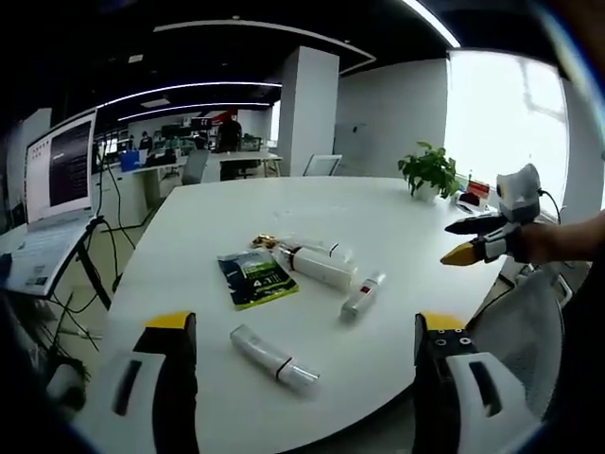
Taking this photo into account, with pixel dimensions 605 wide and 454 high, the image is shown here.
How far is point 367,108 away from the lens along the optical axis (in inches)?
118.22

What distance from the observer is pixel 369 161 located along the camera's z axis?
127.24 inches

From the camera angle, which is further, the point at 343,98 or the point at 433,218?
the point at 343,98

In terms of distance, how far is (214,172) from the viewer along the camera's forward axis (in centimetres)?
216.1

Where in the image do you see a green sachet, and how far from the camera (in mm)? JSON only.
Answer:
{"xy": [257, 278], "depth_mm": 358}

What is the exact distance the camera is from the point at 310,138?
2917mm

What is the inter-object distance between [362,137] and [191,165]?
9.240 feet

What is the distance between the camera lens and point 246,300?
306mm

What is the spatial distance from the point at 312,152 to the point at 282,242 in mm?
2829

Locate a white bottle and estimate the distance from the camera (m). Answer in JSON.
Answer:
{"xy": [318, 268], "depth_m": 0.362}

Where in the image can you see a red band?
[365, 289]

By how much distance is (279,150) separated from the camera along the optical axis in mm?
3233

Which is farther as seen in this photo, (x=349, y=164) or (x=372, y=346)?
(x=349, y=164)

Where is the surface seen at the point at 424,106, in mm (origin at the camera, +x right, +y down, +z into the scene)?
(1659, -1684, 2072)

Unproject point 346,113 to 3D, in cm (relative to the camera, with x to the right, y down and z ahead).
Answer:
(78.5, -223.1, 347.6)

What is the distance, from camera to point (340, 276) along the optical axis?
344 mm

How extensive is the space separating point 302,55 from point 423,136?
216.9 cm

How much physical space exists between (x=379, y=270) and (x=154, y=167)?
2.536 m

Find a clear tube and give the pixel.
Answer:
(273,356)

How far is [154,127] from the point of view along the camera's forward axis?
4288 mm

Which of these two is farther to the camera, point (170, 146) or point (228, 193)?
point (170, 146)
